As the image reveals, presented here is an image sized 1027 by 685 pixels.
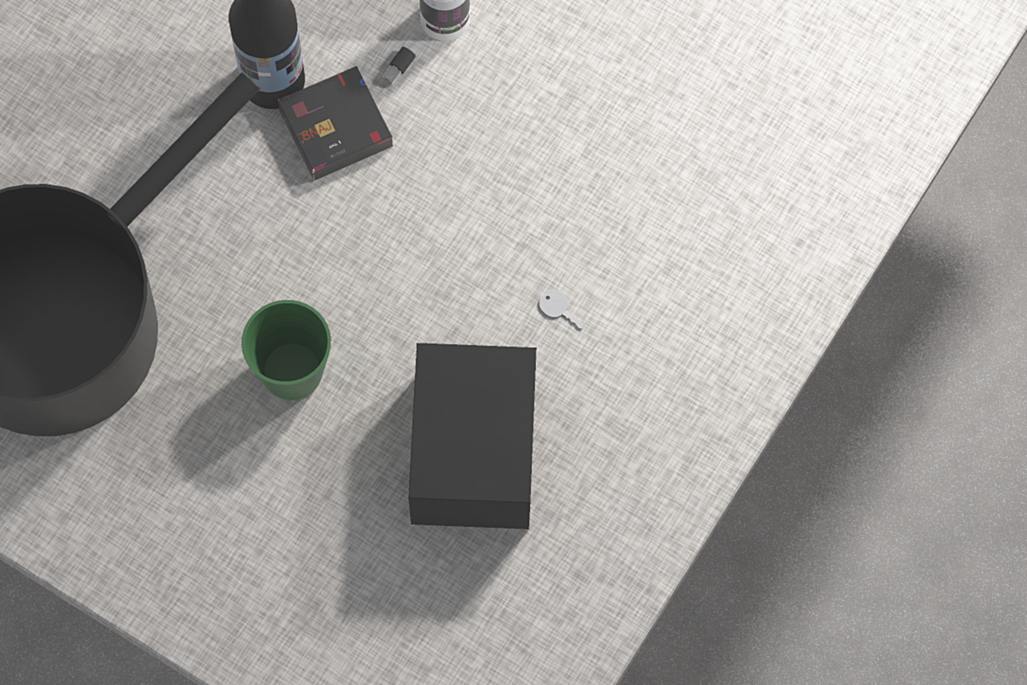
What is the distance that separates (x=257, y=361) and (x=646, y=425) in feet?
1.153

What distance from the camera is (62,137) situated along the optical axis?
269.4 cm

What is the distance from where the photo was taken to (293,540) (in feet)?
8.447

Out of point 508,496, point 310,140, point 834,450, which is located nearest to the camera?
point 508,496

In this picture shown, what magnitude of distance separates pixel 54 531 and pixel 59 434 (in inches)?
3.47

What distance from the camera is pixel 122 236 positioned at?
2.577m

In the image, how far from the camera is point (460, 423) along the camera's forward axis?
2517mm

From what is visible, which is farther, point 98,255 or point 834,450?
point 834,450

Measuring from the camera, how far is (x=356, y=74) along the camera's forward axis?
268.8 cm

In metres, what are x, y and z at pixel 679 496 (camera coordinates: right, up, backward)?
(0.147, -0.136, -2.591)

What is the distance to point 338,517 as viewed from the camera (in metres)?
2.582

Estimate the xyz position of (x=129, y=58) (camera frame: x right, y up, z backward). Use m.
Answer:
(-0.358, 0.265, -2.720)

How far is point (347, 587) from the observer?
8.404ft

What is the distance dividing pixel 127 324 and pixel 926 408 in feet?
3.749

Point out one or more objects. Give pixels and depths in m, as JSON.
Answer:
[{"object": "key", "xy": [557, 306], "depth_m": 2.642}, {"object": "box", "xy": [335, 123], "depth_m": 2.673}]

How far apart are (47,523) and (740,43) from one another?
30.63 inches

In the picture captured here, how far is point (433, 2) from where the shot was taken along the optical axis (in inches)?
104.41

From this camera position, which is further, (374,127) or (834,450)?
(834,450)
